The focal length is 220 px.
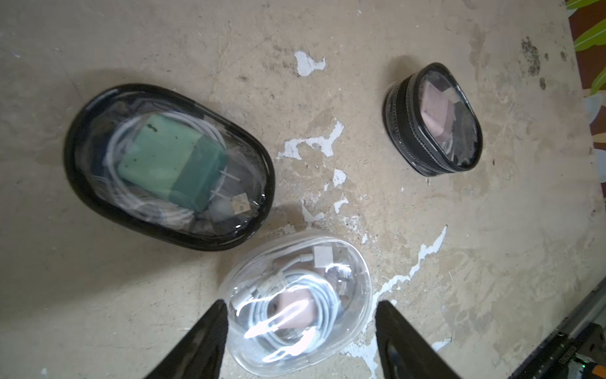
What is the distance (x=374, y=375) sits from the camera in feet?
0.660

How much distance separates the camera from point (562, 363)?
0.309 metres

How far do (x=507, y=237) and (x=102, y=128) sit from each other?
41.8 cm

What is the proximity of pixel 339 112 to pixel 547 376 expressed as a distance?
0.435m

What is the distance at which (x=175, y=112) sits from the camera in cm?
12.4

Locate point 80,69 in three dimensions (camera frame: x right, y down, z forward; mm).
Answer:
(-138, -70, 136)

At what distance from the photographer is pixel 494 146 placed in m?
0.290

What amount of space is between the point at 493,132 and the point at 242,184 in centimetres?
33.4

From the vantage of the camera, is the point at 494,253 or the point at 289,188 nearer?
the point at 289,188

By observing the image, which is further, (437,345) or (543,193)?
(543,193)

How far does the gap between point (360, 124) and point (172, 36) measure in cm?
16.4

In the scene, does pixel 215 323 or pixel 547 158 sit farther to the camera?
pixel 547 158

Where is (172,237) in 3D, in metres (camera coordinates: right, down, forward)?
(-0.071, 0.024, 0.118)

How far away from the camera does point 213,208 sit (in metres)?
0.131

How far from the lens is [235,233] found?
13.4 cm

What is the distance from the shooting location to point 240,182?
0.448ft

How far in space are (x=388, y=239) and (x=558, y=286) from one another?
330 mm

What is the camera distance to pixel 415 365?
0.065m

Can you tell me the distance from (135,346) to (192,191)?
0.102m

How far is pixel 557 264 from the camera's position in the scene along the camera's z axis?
33.0 cm

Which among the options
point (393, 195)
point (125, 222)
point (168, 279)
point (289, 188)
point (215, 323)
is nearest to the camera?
point (215, 323)

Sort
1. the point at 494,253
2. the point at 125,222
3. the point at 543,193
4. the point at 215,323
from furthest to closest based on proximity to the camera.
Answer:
the point at 543,193, the point at 494,253, the point at 125,222, the point at 215,323

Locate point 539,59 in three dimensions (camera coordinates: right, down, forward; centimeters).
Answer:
(37.2, -19.1, 34.8)
